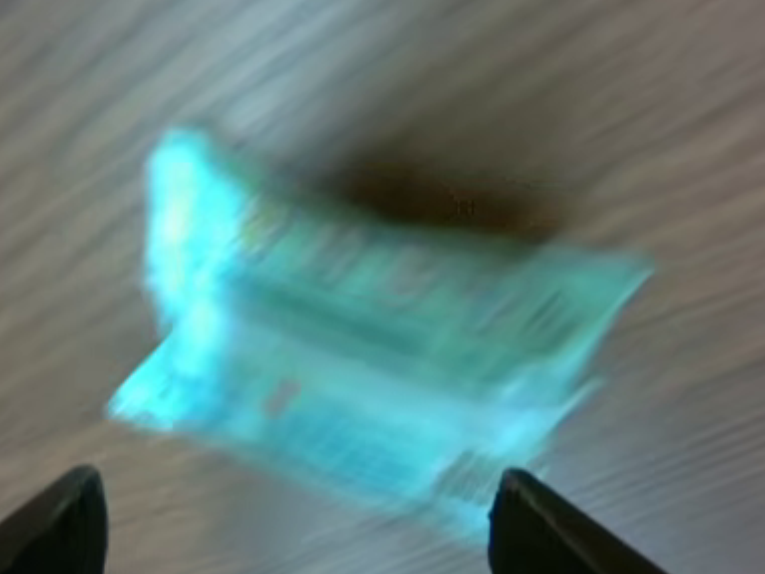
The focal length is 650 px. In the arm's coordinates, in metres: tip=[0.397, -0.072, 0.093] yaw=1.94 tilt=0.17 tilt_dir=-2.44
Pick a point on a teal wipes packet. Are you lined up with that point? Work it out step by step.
Teal wipes packet: at (370, 358)
Going straight down, the gripper lands at: (313, 313)
Error right in the image ≈ 0.015 m
Error up in the image ≈ -0.011 m
Image right, in the arm's axes = (cos(yaw), sin(yaw)) = (cos(1.94), sin(1.94)) = (-0.361, 0.933)
Image up, in the arm's axes = (-sin(yaw), cos(yaw)) = (-0.933, -0.361)
Move = error right × image right + error up × image up = 0.015 × (-0.361, 0.933) + (-0.011) × (-0.933, -0.361) = (0.005, 0.018) m
New position = tip + move = (0.397, -0.072) + (0.005, 0.018) = (0.402, -0.054) m
Distance to move = √(0.005² + 0.018²) = 0.019 m
Lined up (within 0.02 m)? 0.019 < 0.02, so yes
